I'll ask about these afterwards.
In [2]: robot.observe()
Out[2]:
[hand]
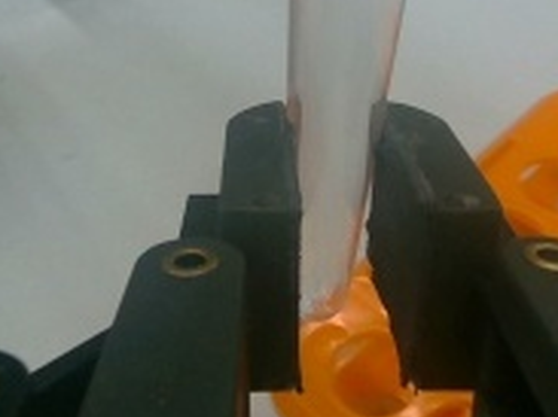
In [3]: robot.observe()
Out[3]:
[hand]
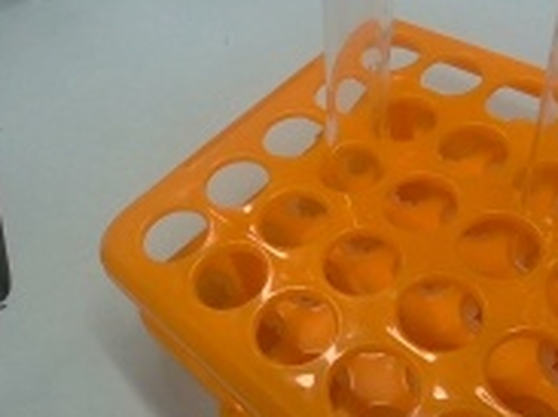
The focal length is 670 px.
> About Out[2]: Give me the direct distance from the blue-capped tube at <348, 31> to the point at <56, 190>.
Best guess: 201 mm.
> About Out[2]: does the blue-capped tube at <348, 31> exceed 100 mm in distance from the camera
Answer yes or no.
no
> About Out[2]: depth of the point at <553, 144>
169 mm.
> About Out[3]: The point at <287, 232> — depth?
It's about 169 mm away.
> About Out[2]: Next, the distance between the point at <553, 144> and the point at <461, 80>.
Around 97 mm, point to point.
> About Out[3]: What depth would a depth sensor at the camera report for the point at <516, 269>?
The depth is 152 mm.
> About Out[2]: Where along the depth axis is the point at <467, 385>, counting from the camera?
I'd say 84 mm.
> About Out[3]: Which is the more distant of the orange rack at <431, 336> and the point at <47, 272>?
Farther: the point at <47, 272>
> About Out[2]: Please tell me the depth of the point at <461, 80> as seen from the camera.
About 260 mm.
